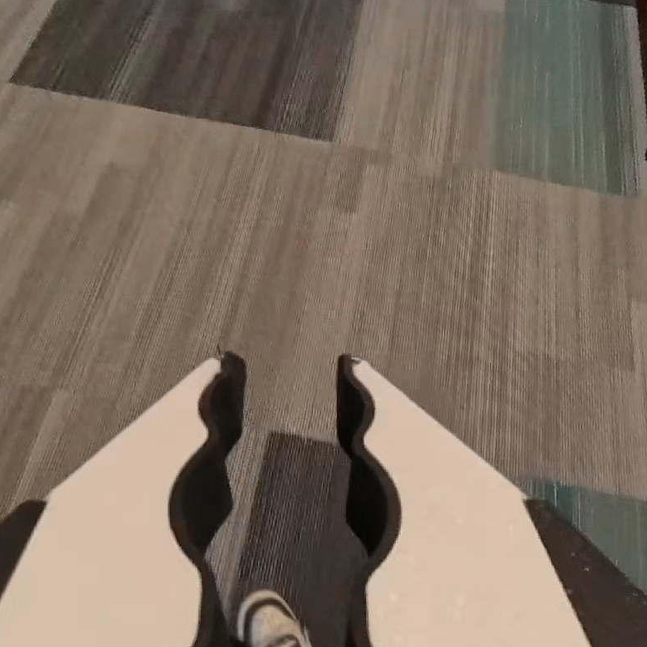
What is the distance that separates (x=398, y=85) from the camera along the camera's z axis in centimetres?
216.8

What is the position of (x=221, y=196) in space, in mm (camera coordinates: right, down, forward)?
(-274, -312, 1819)

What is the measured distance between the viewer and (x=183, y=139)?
1.93 meters

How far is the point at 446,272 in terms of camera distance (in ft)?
5.71

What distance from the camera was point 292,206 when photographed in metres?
1.83

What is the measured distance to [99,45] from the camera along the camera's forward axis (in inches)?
84.10

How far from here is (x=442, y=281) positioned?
1723 millimetres

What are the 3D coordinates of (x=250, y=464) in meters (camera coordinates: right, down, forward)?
(-0.157, 0.305, 1.360)

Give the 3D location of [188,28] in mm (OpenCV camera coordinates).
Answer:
(-427, -876, 2229)

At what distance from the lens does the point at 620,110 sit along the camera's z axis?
2.20 m

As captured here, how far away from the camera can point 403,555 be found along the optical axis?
0.08 metres

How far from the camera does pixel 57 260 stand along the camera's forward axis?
5.354 feet
